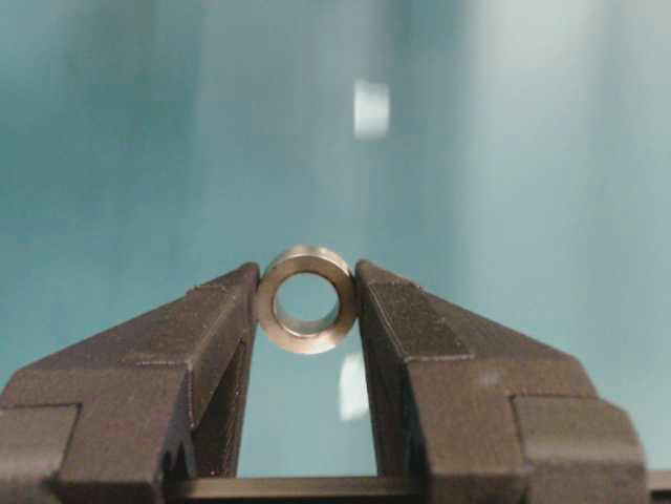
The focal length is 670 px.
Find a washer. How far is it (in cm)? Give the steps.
Location: (305, 336)
Opposite edges: (306, 246), (306, 354)
Apparent size = 354 - 246 = 108 px
Real size: about 2.6 cm
Distance from the camera = focal length * real size / apparent size = 670 * 2.6 / 108 = 16.1 cm
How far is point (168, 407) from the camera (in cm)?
7.6
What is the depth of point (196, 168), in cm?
22.7
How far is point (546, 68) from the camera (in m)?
0.234
